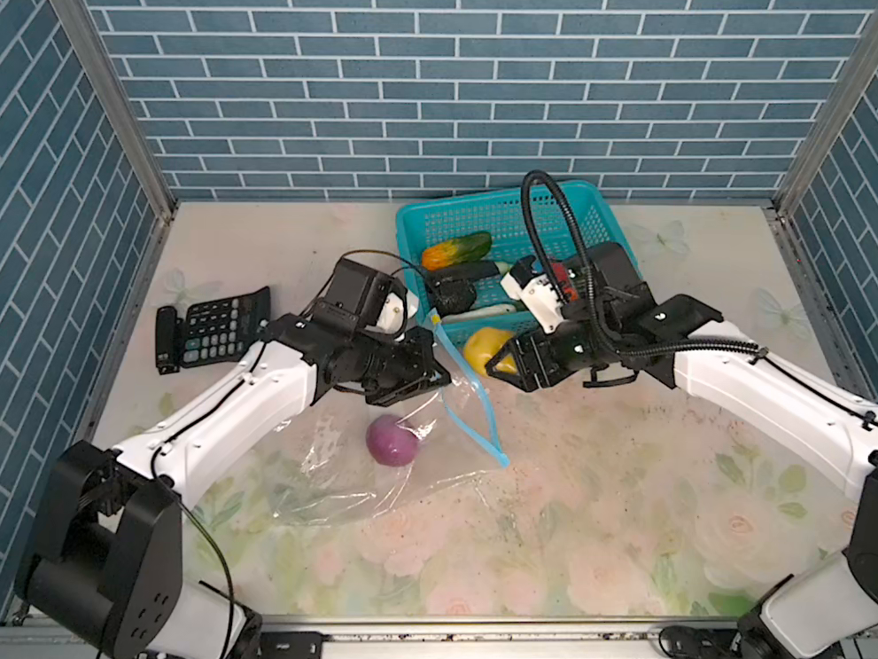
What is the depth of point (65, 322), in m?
0.96
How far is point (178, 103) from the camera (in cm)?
109.8
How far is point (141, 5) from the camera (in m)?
0.96
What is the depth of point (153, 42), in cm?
100.9
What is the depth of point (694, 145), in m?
1.17
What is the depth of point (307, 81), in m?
1.07
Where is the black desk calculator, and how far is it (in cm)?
(203, 319), 104.8 cm
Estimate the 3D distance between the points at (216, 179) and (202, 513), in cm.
61.5
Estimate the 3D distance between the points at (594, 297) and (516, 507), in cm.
36.9
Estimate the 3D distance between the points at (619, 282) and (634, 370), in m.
0.09
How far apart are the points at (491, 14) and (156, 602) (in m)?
0.84
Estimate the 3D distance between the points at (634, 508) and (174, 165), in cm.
96.9
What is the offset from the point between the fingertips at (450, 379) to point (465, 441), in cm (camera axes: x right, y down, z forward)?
1.9, 7.5, -1.8
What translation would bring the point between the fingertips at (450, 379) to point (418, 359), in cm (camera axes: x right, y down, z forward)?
-3.6, -3.9, -9.2
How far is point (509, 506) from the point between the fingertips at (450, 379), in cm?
19.9
